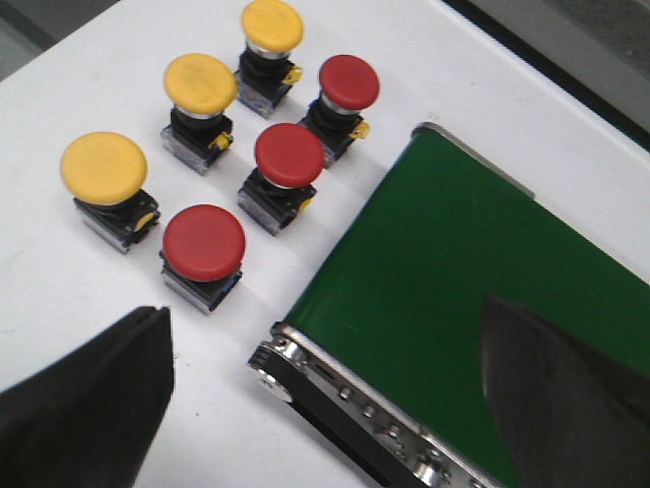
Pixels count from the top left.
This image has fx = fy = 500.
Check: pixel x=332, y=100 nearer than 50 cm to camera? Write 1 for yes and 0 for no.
1
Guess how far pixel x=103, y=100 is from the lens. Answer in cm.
About 33.3 cm.
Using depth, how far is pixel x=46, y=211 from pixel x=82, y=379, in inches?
The distance is about 10.1 in.
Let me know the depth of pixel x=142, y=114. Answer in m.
Its depth is about 0.336 m.
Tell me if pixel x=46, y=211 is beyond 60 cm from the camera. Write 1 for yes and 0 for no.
0
